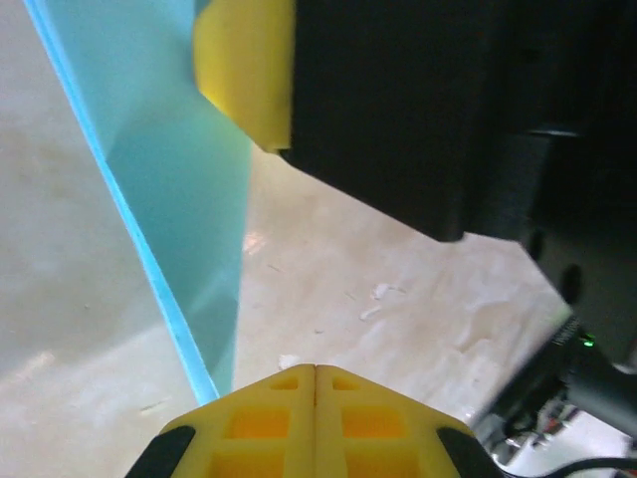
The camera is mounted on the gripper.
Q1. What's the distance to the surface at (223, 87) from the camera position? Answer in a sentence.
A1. The z-distance from the camera to the surface at (223, 87) is 8.0 centimetres.

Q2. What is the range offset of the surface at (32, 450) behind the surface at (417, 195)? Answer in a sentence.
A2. The extra depth of the surface at (32, 450) over the surface at (417, 195) is 2.9 centimetres.

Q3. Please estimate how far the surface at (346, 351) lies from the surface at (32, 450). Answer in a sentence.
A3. Taking depth into account, the surface at (346, 351) and the surface at (32, 450) are 10.4 centimetres apart.

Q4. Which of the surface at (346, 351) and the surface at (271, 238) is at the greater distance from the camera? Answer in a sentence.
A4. When the surface at (346, 351) and the surface at (271, 238) are compared by camera distance, the farther is the surface at (346, 351).

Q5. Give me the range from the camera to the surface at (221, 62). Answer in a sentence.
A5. The surface at (221, 62) has a depth from the camera of 7.8 centimetres.

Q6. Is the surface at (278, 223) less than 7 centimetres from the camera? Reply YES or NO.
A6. NO

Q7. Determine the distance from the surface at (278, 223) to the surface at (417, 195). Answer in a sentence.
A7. The straight-line distance between the surface at (278, 223) and the surface at (417, 195) is 6.0 centimetres.

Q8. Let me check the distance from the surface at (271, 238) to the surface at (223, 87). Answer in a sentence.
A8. The Euclidean distance from the surface at (271, 238) to the surface at (223, 87) measures 5.1 centimetres.

